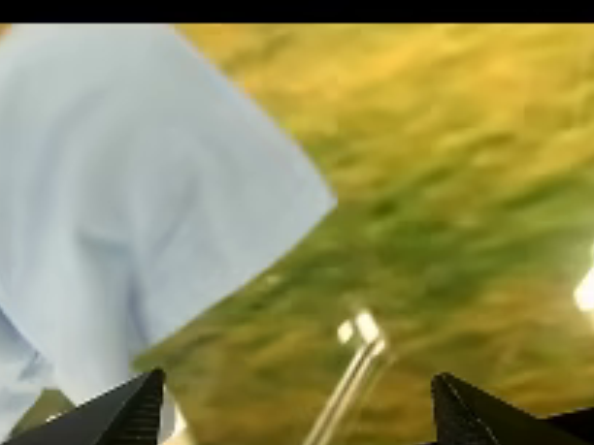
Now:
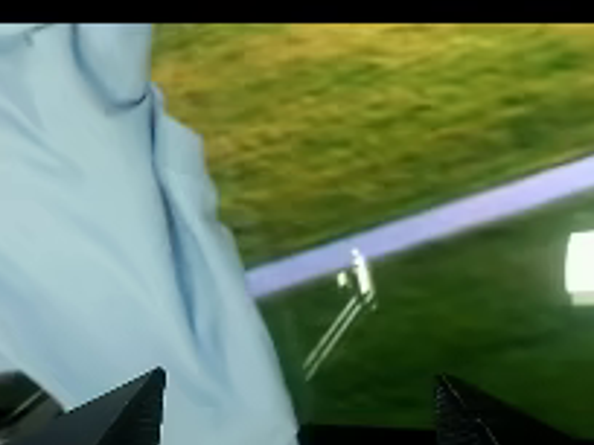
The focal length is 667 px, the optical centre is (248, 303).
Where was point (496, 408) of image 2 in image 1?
on the gripper
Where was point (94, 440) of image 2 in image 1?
on the gripper
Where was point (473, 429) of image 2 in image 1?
on the gripper
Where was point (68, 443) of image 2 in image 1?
on the gripper
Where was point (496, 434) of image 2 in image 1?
on the gripper
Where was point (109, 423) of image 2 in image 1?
on the gripper
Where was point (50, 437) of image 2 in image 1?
on the gripper
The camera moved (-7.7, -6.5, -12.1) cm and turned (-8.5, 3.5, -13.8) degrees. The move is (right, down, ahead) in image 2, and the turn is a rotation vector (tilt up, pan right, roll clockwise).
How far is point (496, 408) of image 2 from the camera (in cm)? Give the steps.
Match in image 1: it moves with the camera, so can't triangulate
Depth by eye ≈ 15.0 cm
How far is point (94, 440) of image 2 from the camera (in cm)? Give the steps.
Match in image 1: it moves with the camera, so can't triangulate
Depth by eye ≈ 13.1 cm
